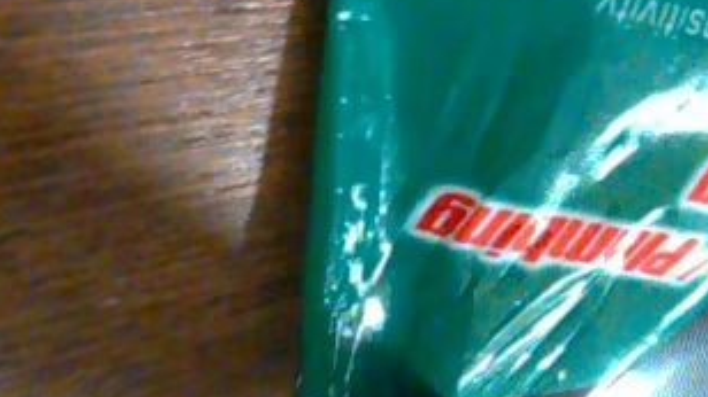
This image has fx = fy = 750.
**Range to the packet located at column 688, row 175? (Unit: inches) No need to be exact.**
Around 4 inches.

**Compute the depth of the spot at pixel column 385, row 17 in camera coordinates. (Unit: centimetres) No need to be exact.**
Around 7 centimetres.

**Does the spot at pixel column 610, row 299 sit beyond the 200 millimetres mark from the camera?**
No.

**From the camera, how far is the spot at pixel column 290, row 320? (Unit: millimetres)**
Around 82 millimetres.

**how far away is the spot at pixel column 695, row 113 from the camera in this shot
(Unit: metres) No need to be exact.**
Around 0.09 metres.

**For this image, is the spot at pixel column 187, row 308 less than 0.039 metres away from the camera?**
No.

